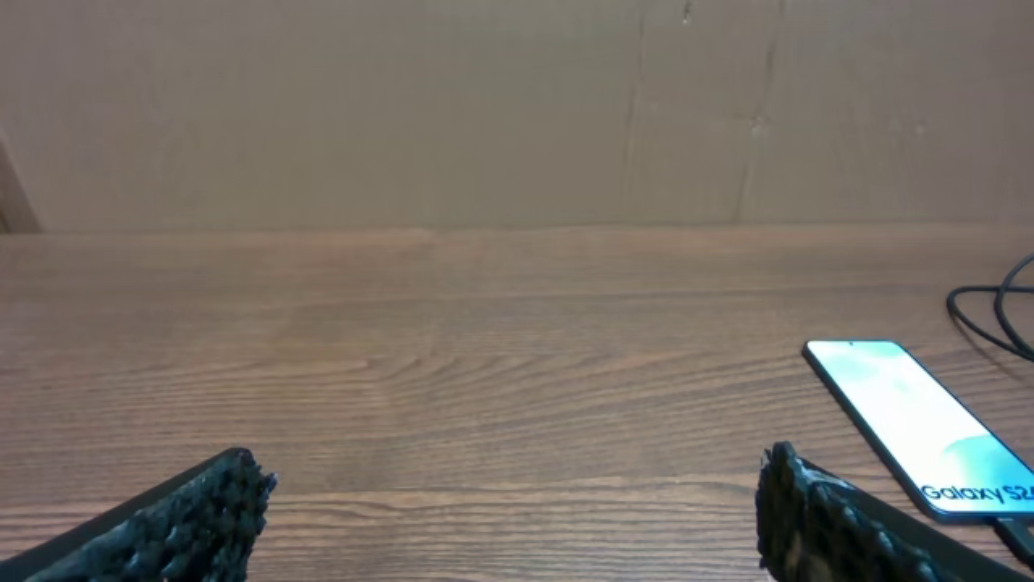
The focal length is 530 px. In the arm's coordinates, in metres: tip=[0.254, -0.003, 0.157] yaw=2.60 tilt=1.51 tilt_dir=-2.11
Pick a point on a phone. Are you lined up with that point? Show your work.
Phone: pixel (963, 477)
Where the gripper would land if lowered straight down: below the image
Offset right in the image ≈ 0.259 m
Offset up in the image ≈ 0.141 m
Image right, in the arm's axes = (cos(yaw), sin(yaw)) = (cos(2.60), sin(2.60)) = (-0.857, 0.516)
Image up, in the arm's axes = (-sin(yaw), cos(yaw)) = (-0.516, -0.857)
Move = offset right · image right + offset up · image up = 0.259 · (-0.857, 0.516) + 0.141 · (-0.516, -0.857) = (-0.295, 0.013) m
Goal = tip + move = (0.254, -0.003) + (-0.295, 0.013) = (-0.041, 0.010) m
Distance to move = √((-0.295)² + 0.013²) = 0.295 m
Lined up (within 0.02 m)? 0.295 ≥ 0.02, so no
